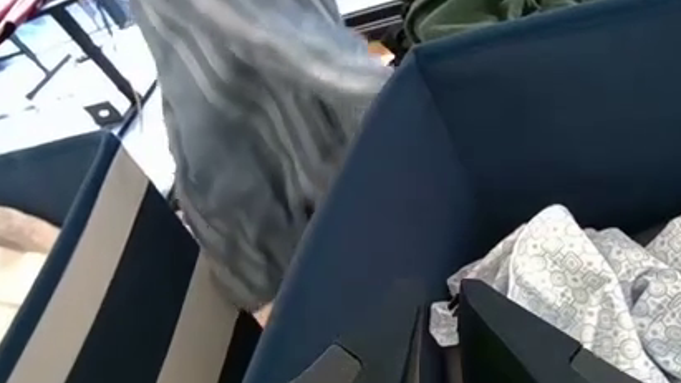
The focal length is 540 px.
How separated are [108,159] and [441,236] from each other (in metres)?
0.20

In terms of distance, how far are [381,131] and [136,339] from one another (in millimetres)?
193

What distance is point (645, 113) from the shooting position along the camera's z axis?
0.732ft

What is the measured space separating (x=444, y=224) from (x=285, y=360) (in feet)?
0.39

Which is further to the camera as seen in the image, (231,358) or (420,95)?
(231,358)

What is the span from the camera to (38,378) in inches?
9.61

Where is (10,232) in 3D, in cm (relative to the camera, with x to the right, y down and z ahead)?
(-23.3, 3.0, 39.1)

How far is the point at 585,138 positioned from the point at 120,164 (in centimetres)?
25.5

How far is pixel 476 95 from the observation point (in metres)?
0.24

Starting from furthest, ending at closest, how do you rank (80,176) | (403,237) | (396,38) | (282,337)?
(396,38)
(80,176)
(403,237)
(282,337)

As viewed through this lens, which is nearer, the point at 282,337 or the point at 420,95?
the point at 282,337

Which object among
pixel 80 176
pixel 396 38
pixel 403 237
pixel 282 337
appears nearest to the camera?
pixel 282 337

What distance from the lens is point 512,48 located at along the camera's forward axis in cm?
22.3

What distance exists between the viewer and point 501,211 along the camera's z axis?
28.2 cm

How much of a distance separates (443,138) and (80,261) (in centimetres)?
19.2

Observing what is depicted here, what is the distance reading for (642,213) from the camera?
10.10 inches

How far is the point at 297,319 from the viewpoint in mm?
172

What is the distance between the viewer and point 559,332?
0.07m

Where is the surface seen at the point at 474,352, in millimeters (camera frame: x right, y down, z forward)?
(18, 21, 70)

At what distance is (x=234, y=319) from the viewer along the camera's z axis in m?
0.41

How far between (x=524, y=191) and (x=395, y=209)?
3.35 inches

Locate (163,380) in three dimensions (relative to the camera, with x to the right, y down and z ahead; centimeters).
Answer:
(-10.7, 11.5, 32.7)

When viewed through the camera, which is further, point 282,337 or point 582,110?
point 582,110
